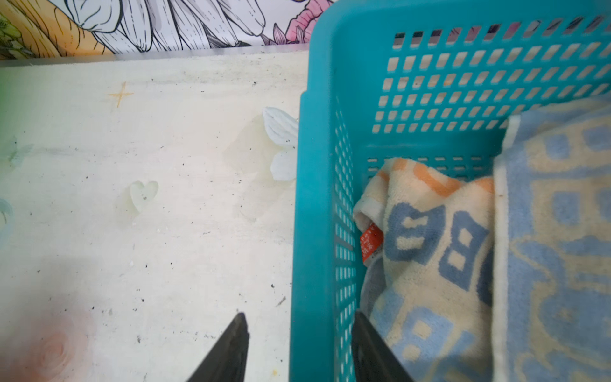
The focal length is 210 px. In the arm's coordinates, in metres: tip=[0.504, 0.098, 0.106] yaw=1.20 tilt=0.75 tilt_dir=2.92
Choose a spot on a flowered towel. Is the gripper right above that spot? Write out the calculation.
Flowered towel: pixel (552, 166)
Going straight down, the gripper lands at: (297, 324)
Error right in the picture ≈ 0.145 m
Error up in the picture ≈ 0.074 m
Picture right, in the arm's axes = (cos(yaw), sin(yaw)) = (cos(1.20), sin(1.20)) = (0.362, 0.932)
Picture up, in the arm's axes = (-sin(yaw), cos(yaw)) = (-0.932, 0.362)
Move = error right · picture right + error up · picture up = 0.145 · (0.362, 0.932) + 0.074 · (-0.932, 0.362) = (-0.016, 0.162) m
Goal = tip + move = (0.504, 0.098) + (-0.016, 0.162) = (0.488, 0.260) m
Length of the move = √((-0.016)² + 0.162²) = 0.163 m
Lined up (within 0.02 m)? 0.163 ≥ 0.02, so no
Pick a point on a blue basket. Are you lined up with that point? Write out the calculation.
Blue basket: pixel (425, 70)
Going straight down, the gripper lands at: (297, 324)
Error right in the picture ≈ 0.085 m
Error up in the picture ≈ 0.142 m
Picture right, in the arm's axes = (cos(yaw), sin(yaw)) = (cos(1.20), sin(1.20)) = (0.362, 0.932)
Picture up, in the arm's axes = (-sin(yaw), cos(yaw)) = (-0.932, 0.362)
Move = error right · picture right + error up · picture up = 0.085 · (0.362, 0.932) + 0.142 · (-0.932, 0.362) = (-0.102, 0.131) m
Goal = tip + move = (0.504, 0.098) + (-0.102, 0.131) = (0.402, 0.229) m
Length of the move = √((-0.102)² + 0.131²) = 0.166 m
Lined up (within 0.02 m)? 0.166 ≥ 0.02, so no
